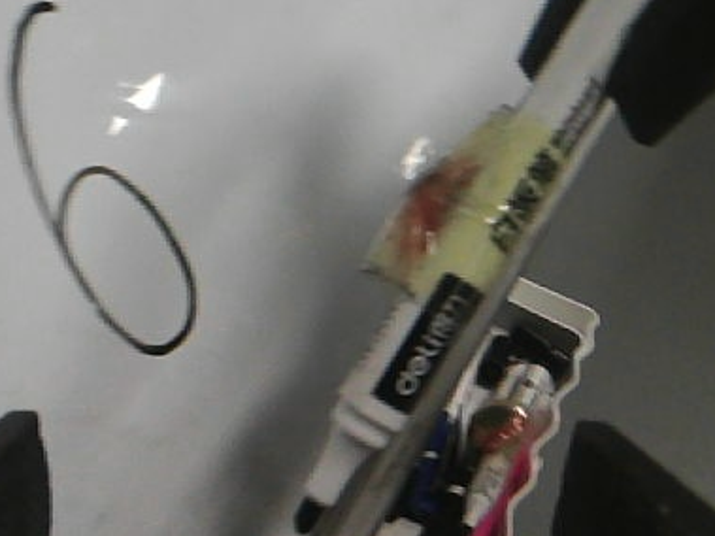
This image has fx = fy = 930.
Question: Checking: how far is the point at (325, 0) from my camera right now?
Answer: around 0.309 meters

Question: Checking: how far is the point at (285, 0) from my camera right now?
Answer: around 0.295 meters

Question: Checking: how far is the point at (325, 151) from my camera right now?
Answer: around 0.298 meters

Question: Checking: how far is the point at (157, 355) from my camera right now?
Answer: around 0.237 meters

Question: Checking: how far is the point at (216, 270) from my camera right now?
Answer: around 0.255 meters

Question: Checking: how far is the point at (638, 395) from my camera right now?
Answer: around 1.359 meters

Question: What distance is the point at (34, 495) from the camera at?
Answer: around 0.102 meters

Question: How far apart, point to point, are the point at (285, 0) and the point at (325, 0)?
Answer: around 0.020 meters

